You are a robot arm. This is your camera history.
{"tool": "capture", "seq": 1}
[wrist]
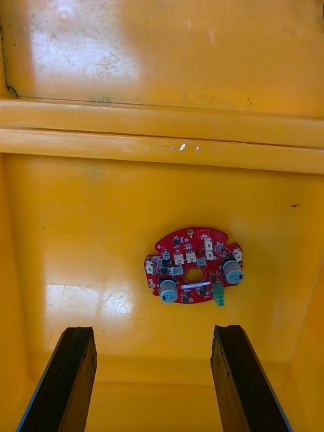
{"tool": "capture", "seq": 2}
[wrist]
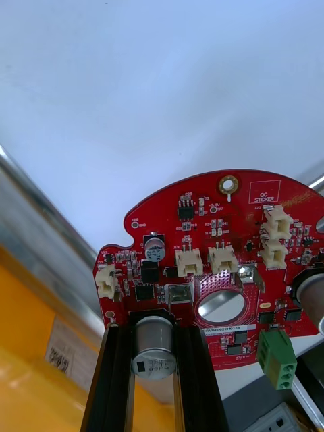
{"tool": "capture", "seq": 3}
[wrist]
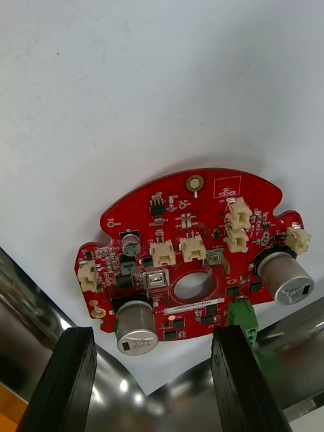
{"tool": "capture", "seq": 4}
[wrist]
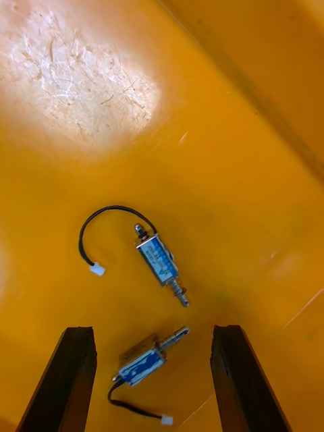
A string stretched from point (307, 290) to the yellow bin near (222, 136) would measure 5.0 inches.
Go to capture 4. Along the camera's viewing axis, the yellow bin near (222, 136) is 6.3 inches out.
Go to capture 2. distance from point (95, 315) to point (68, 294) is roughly 1.1 inches
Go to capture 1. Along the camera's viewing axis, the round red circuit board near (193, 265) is 9.8 inches out.
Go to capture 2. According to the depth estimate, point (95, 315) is 7.8 inches from the camera.
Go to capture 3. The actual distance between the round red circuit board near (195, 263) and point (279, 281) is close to 1.3 inches.
